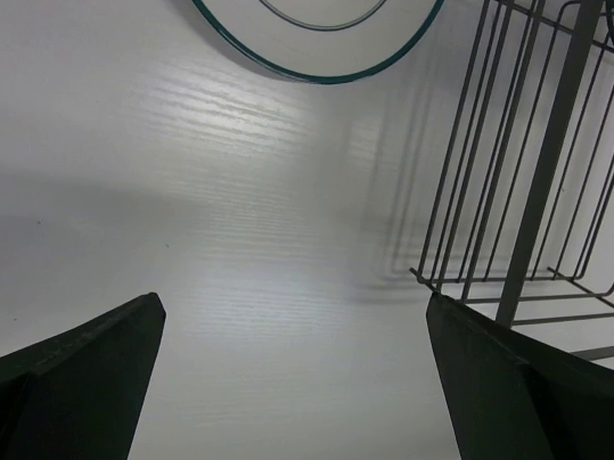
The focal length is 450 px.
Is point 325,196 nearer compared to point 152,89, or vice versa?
point 152,89

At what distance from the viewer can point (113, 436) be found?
109 mm

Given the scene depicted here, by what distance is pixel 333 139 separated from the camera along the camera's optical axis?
0.282 m

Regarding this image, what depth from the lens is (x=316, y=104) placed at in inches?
10.65

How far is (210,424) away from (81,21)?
24.9 cm

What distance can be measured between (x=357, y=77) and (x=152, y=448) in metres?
0.265

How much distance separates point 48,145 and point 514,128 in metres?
0.316

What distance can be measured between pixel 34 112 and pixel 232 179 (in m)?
0.101

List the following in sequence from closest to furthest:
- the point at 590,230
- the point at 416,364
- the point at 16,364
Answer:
1. the point at 16,364
2. the point at 416,364
3. the point at 590,230

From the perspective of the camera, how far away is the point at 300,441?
1.119 ft

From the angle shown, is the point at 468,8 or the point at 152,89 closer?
the point at 152,89

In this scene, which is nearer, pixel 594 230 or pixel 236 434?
pixel 236 434

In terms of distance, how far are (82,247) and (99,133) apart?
0.060 metres

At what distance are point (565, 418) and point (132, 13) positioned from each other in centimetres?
23.4

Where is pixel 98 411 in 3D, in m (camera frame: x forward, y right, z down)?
(0.102, -0.049, 0.042)

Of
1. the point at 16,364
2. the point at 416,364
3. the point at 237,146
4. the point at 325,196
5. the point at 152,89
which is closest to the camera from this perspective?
the point at 16,364

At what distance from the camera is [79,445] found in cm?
9.4

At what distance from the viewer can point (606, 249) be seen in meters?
0.453

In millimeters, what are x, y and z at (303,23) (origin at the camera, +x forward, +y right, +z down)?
(249, -2, -114)

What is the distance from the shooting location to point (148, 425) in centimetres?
28.0

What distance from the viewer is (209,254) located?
0.267 m

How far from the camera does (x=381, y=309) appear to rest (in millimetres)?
340

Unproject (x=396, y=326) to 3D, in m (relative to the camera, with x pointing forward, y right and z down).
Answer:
(0.353, 0.072, 0.077)
